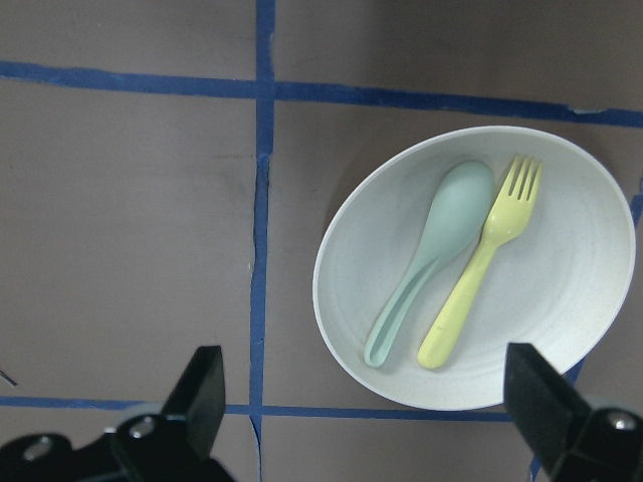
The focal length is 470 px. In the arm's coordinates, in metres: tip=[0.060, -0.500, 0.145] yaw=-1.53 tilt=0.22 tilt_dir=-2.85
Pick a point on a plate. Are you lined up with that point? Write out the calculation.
Plate: pixel (553, 293)
Where the gripper would land: (342, 224)
Offset right in the image ≈ 0.142 m
Offset up in the image ≈ -0.066 m
Image right, in the arm's axes = (cos(yaw), sin(yaw)) = (cos(-1.53), sin(-1.53)) = (0.041, -0.999)
Image up, in the arm's axes = (-sin(yaw), cos(yaw)) = (0.999, 0.041)
Move = offset right * image right + offset up * image up = 0.142 * (0.041, -0.999) + (-0.066) * (0.999, 0.041) = (-0.060, -0.145) m
New position = tip + move = (0.060, -0.500) + (-0.060, -0.145) = (0.000, -0.645) m
Length of the move = sqrt((-0.060)^2 + (-0.145)^2) = 0.157 m
Lined up (within 0.02 m)? 0.157 >= 0.02, so no
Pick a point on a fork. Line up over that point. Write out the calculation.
Fork: pixel (507, 220)
Where the gripper would land: (342, 224)
Offset right in the image ≈ 0.098 m
Offset up in the image ≈ -0.004 m
Image right, in the arm's axes = (cos(yaw), sin(yaw)) = (cos(-1.53), sin(-1.53)) = (0.041, -0.999)
Image up, in the arm's axes = (-sin(yaw), cos(yaw)) = (0.999, 0.041)
Move = offset right * image right + offset up * image up = 0.098 * (0.041, -0.999) + (-0.004) * (0.999, 0.041) = (0.000, -0.098) m
New position = tip + move = (0.060, -0.500) + (0.000, -0.098) = (0.060, -0.598) m
Length of the move = sqrt(0.000^2 + (-0.098)^2) = 0.098 m
Lined up before the move (within 0.02 m)? 0.098 >= 0.02, so no
